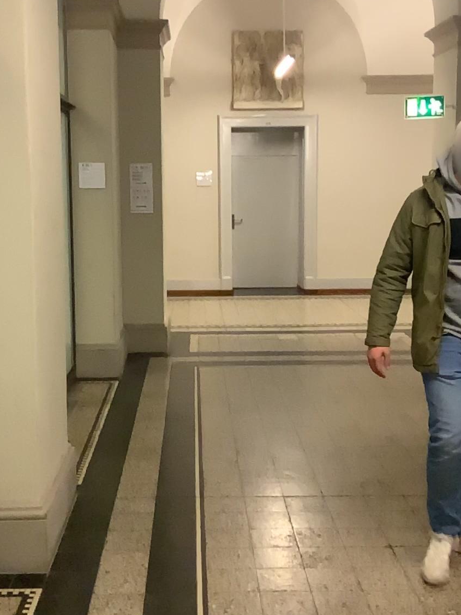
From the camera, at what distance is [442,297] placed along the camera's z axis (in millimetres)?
3468

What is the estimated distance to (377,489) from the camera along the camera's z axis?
14.8 ft

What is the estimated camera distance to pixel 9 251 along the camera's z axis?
3.54 meters

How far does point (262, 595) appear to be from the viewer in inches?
133

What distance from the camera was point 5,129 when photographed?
3.47m

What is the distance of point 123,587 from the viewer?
135 inches

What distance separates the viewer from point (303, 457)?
5000 millimetres

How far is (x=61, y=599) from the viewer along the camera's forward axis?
11.0 ft

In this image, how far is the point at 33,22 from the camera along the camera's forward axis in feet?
11.6

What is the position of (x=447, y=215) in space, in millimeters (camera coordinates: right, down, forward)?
(850, -363, 3422)
